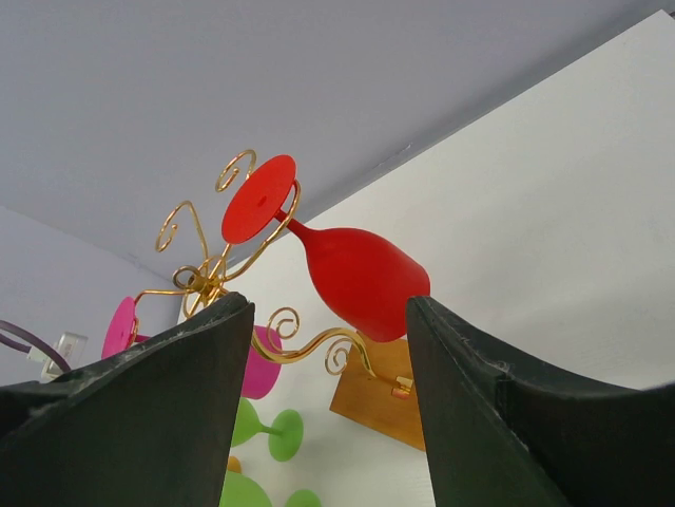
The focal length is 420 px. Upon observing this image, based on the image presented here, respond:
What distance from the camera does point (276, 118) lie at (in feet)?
2.372

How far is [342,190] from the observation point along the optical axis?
0.858 m

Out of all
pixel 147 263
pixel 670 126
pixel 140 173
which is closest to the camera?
pixel 670 126

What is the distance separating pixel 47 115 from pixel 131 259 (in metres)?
0.425

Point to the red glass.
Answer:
[359, 277]

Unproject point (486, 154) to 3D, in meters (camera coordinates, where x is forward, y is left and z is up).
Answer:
(0.646, -0.238, 0.150)

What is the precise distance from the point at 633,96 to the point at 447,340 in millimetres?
606

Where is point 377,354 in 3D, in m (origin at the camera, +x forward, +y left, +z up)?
(0.572, -0.059, -0.143)

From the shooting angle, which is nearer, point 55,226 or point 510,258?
point 510,258

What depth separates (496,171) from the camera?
61.7cm

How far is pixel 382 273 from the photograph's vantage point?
323mm

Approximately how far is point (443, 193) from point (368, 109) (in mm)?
199

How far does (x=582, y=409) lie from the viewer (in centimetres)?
4.5

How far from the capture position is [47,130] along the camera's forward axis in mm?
716

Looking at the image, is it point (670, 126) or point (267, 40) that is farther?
point (267, 40)

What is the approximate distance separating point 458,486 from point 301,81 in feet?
2.193

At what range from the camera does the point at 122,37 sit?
23.43 inches

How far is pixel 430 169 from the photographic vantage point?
71.1 cm
